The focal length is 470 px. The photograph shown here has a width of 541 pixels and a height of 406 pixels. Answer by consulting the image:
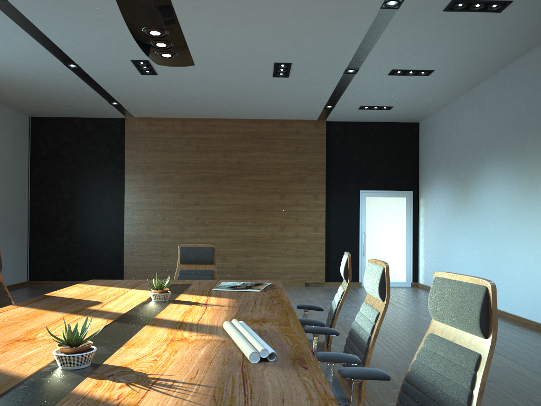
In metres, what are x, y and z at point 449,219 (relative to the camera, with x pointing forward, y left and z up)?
(8.89, -3.41, 0.10)

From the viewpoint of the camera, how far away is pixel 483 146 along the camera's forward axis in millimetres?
7585

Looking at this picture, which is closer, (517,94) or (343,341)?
(343,341)

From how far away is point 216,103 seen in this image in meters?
9.13

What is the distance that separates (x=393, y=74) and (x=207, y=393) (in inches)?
271

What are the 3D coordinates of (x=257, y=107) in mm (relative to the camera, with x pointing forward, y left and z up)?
(9380, 259, 2345)

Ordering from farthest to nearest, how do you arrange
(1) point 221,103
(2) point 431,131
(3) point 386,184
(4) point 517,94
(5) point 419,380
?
(3) point 386,184 → (2) point 431,131 → (1) point 221,103 → (4) point 517,94 → (5) point 419,380

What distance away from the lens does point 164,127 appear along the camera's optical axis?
33.8ft

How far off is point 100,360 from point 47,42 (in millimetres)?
5739

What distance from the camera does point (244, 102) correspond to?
9038mm

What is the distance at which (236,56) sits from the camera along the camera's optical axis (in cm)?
659

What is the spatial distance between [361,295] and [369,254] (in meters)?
1.62

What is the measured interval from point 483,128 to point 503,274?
94.2 inches

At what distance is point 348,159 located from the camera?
34.5ft

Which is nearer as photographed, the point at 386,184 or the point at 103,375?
the point at 103,375

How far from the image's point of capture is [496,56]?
6.54 meters

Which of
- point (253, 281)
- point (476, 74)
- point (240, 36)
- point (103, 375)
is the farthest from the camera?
point (476, 74)

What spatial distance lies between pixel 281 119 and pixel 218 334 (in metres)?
8.69

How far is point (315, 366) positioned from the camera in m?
1.70

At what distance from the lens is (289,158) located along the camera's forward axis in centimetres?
1038

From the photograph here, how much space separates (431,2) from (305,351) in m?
4.52

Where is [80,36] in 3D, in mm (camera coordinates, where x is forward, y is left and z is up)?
(5955, 2423, 2389)

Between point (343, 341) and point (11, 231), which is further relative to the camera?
point (11, 231)
